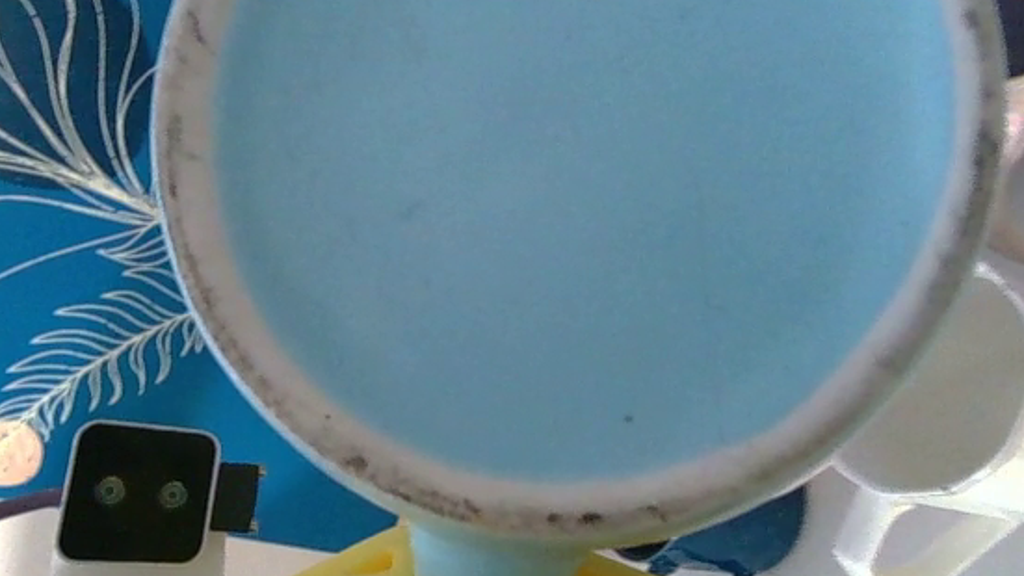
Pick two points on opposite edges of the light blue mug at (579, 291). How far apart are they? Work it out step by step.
Physical size ≈ 5.7 cm
Opposite edges: (186, 291), (954, 291)
Size in the image = 954 − 186 = 768 px
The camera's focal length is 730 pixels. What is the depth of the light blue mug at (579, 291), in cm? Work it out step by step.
Distance from the camera = focal length × physical size / size in the image = 730 × 5.7 / 768 = 5.4 cm
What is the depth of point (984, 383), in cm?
23.9
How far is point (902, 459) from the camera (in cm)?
24.6
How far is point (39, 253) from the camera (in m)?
0.531
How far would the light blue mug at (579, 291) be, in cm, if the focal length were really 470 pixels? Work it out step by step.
Distance from the camera = focal length × physical size / size in the image = 470 × 5.7 / 768 = 3.5 cm
